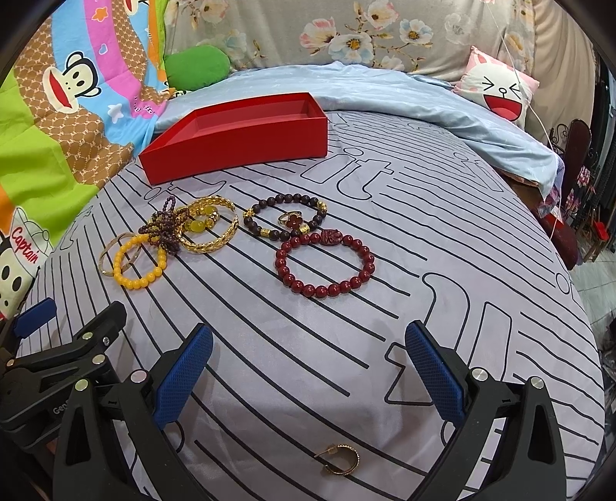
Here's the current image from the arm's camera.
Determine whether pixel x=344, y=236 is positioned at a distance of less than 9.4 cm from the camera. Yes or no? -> No
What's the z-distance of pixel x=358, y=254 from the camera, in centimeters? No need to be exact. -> Pixel x=358, y=254 sits about 17 cm away.
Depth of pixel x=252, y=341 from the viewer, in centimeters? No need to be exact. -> I'd say 13 cm.
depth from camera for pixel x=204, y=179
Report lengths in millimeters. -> Pixel x=204, y=179 sits about 257 mm away.
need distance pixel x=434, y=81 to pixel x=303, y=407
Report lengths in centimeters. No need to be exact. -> About 134 cm.
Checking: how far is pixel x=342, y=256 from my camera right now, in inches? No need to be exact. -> About 7 in from the camera.
